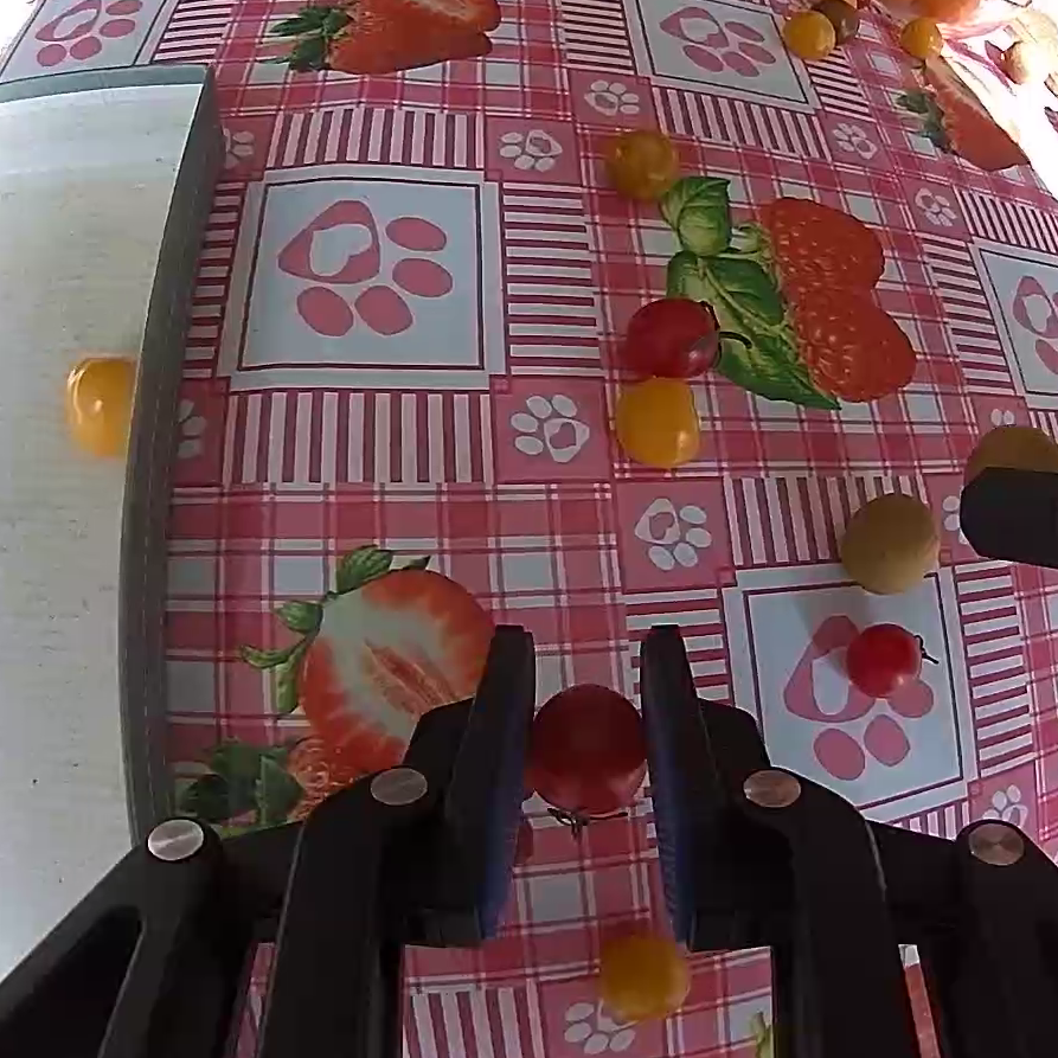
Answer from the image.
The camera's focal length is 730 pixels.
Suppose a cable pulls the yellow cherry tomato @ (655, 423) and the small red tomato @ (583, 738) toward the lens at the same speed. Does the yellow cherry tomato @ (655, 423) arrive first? no
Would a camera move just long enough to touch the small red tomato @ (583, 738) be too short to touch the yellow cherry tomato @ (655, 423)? yes
